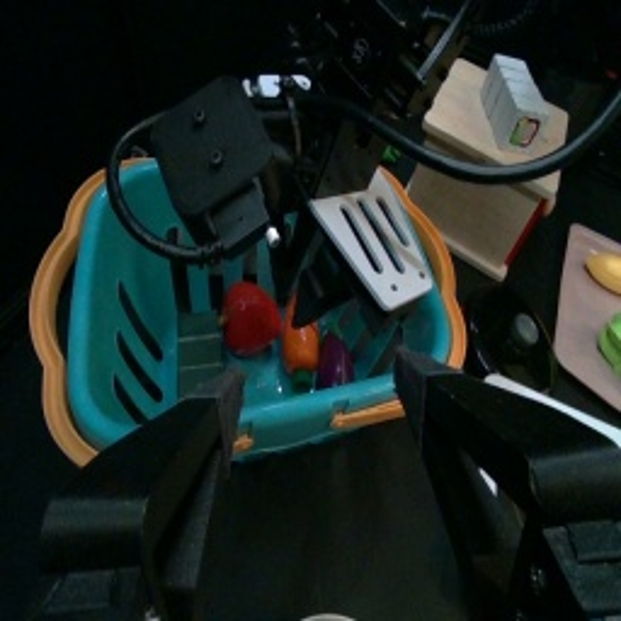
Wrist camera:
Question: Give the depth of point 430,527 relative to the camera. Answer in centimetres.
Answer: 31.4 centimetres.

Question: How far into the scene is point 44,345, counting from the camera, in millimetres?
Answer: 211 millimetres.

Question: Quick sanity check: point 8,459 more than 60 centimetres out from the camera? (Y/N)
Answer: N.

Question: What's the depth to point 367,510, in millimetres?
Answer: 314 millimetres.

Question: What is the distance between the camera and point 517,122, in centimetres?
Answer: 39.2 centimetres.

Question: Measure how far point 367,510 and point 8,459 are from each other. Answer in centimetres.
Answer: 28.7 centimetres.

